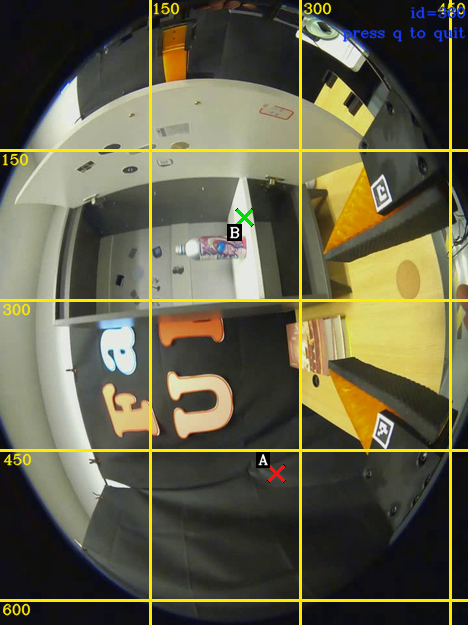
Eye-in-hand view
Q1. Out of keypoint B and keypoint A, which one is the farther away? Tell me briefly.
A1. Keypoint A, it's more distant.

